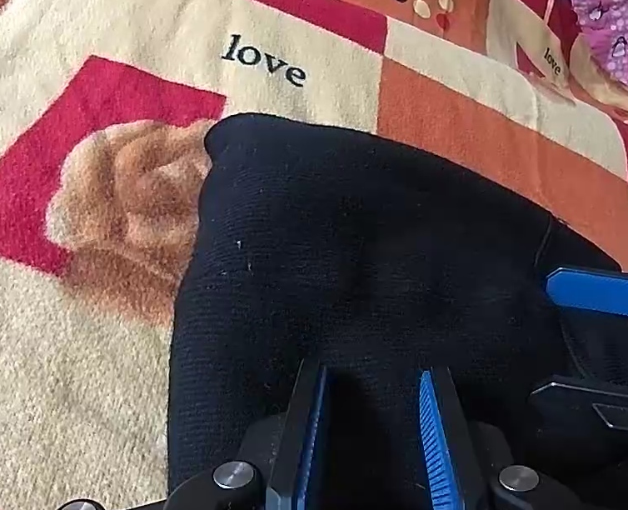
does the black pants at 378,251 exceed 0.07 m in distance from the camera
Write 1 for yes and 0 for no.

1

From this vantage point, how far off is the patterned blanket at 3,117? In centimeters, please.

Estimated at 20.3 cm.

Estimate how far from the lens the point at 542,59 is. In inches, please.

Looks like 32.9 in.

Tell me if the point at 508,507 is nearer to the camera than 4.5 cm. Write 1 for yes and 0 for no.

0

